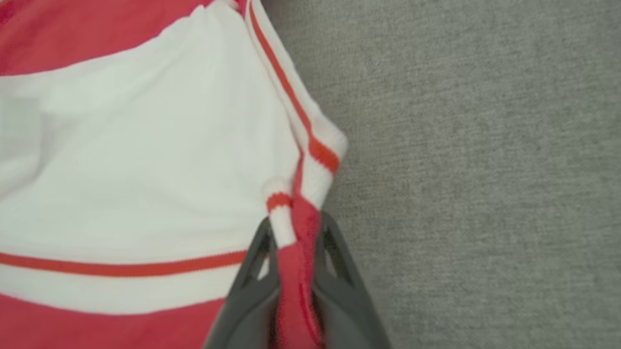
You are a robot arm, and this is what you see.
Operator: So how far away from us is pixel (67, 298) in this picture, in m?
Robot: ~0.128 meters
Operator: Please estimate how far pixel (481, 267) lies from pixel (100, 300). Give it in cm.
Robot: ~11.4 centimeters
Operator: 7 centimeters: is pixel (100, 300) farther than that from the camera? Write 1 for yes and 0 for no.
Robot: 1
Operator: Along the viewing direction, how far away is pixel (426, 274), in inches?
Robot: ~4.6 inches
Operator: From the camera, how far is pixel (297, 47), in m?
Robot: ~0.169 meters
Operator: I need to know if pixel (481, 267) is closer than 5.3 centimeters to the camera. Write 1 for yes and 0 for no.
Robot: 0
